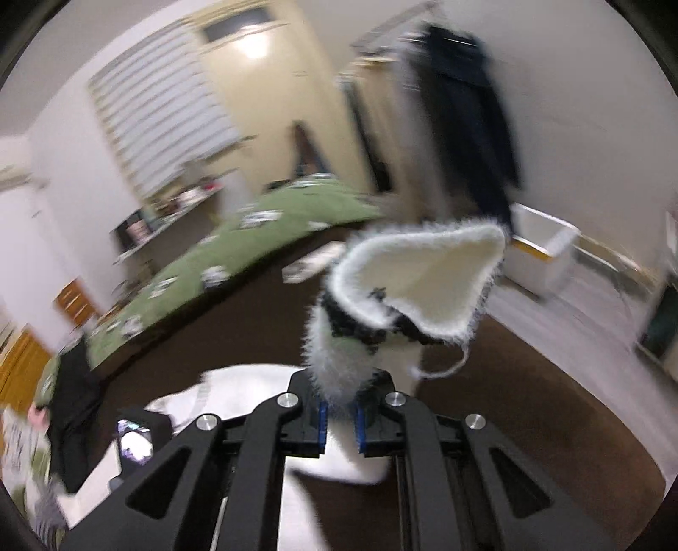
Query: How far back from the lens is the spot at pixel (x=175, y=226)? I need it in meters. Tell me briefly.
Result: It's roughly 1.786 meters from the lens.
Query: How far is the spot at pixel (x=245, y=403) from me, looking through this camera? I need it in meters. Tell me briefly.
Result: The camera is 0.375 meters from the spot at pixel (x=245, y=403).
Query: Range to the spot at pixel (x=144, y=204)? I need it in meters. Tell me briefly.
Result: I'd estimate 1.665 meters.
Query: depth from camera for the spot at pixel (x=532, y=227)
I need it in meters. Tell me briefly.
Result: About 0.878 meters from the camera.
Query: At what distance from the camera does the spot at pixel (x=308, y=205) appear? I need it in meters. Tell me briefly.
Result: Roughly 0.772 meters from the viewpoint.
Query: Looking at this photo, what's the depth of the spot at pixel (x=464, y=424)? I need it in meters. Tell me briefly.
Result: I'd say 0.063 meters.
